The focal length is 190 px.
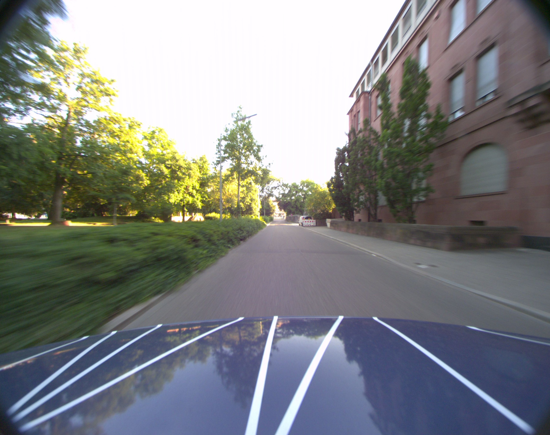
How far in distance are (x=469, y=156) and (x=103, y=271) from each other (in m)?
15.2

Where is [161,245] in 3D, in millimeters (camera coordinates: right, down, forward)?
(-3140, 691, 5284)

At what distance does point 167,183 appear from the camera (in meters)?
28.6

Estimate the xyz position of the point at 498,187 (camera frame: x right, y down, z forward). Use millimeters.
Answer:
(10134, -1471, 8813)

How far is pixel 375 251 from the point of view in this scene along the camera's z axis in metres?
9.19

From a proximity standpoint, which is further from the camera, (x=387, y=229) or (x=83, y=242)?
(x=387, y=229)

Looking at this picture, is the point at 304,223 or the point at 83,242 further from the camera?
the point at 304,223

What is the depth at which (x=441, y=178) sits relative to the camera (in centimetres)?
1159

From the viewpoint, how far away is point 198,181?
106 feet

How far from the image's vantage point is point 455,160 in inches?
423

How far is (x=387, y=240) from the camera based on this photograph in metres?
12.0

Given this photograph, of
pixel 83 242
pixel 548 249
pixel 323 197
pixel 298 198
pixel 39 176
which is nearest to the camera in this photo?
pixel 83 242

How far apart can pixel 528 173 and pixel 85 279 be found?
13957 millimetres

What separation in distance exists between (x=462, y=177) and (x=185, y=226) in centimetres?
1479

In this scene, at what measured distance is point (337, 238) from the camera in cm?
1452

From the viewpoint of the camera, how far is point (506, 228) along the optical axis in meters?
8.23

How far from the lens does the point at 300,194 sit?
78.0m

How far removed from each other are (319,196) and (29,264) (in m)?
36.2

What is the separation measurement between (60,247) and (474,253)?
1326 centimetres

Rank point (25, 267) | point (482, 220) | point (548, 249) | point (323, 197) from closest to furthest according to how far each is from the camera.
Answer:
1. point (25, 267)
2. point (548, 249)
3. point (482, 220)
4. point (323, 197)

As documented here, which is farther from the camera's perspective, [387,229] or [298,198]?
[298,198]

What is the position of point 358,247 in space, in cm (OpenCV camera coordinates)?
(447, 150, 1051)

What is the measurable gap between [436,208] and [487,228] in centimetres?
313
